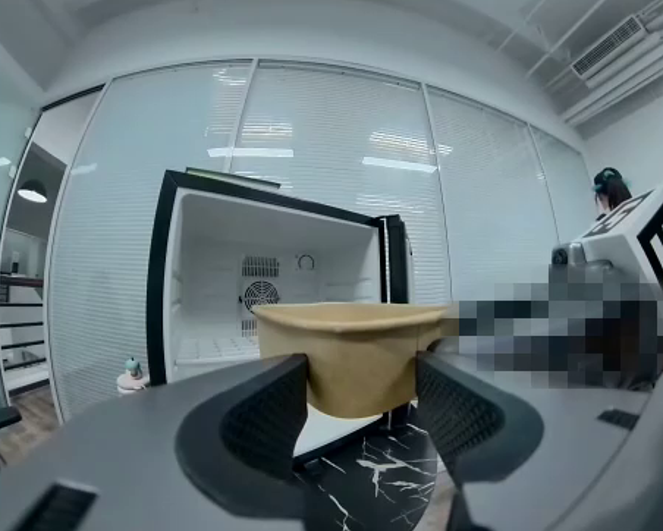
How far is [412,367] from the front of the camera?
96 millimetres

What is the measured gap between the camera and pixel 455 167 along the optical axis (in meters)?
1.10

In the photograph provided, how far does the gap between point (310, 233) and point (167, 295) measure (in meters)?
0.29

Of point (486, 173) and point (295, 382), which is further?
point (486, 173)

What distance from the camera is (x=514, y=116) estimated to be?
1240 mm

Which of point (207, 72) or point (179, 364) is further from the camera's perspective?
point (207, 72)

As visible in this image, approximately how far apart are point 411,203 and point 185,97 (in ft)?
4.58

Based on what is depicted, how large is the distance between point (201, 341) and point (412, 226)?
0.96m

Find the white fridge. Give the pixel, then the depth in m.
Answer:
(222, 301), 0.478 m

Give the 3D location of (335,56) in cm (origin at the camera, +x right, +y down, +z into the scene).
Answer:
(-1.2, -133.5, 107.9)

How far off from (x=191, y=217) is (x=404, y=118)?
4.190ft

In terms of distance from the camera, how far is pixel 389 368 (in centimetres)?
9.3

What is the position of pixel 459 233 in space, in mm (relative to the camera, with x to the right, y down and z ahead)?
(681, -163, 1051)

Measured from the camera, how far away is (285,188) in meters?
0.97

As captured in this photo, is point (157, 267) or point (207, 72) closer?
point (157, 267)

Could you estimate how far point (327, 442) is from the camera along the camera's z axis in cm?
35.4

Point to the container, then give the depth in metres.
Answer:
(355, 354), 0.090 metres

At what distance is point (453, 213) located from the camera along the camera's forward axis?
1.06 m

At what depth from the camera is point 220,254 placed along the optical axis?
484 millimetres
